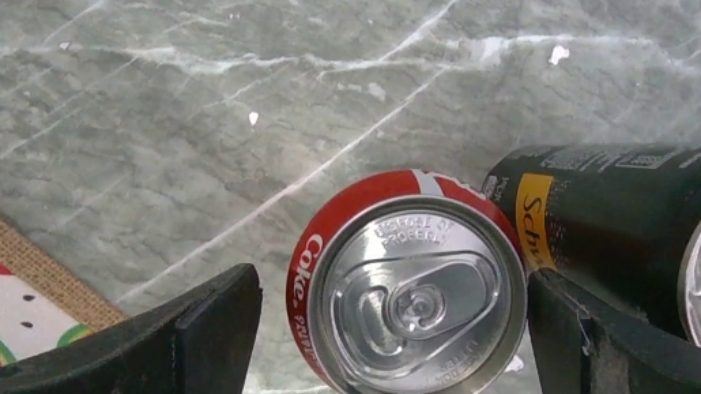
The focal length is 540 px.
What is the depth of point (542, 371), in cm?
13.2
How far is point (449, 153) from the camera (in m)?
0.24
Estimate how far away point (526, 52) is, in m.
0.24
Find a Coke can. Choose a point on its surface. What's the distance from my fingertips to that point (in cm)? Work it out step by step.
Where the fingertips would meet: at (402, 272), depth: about 14.9 cm
Coke can: at (407, 289), depth: about 12.8 cm
Forward = object depth - fingertip depth = 12.8 - 14.9 = -2.1 cm
Right of the fingertips: about 0.2 cm
Down from the fingertips: about 0.2 cm
Distance = sqrt(forward^2 + right^2 + down^2) = sqrt((-2.1)^2 + 0.2^2 + 0.2^2) = 2.1 cm
